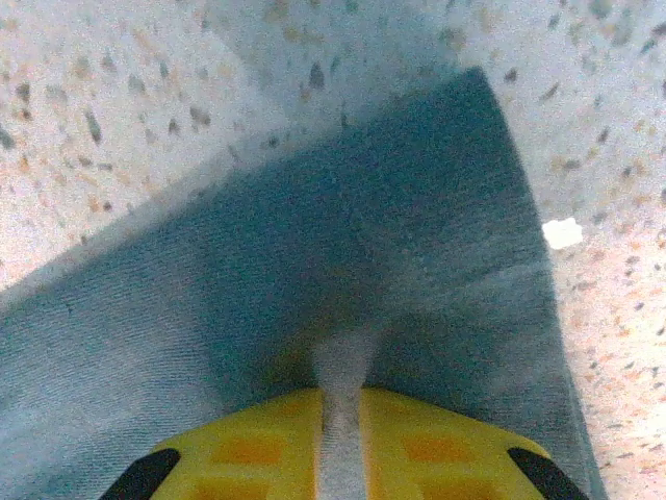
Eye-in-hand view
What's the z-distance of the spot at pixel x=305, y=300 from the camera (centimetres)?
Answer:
~7.8 cm.
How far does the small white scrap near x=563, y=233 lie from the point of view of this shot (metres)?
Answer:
~0.068 m.
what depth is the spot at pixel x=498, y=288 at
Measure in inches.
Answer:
~2.9 in.
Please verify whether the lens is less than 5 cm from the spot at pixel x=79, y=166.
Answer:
No.
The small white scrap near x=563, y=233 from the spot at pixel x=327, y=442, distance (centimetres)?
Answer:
~7.1 cm.
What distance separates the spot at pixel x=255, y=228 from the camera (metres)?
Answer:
~0.071 m.
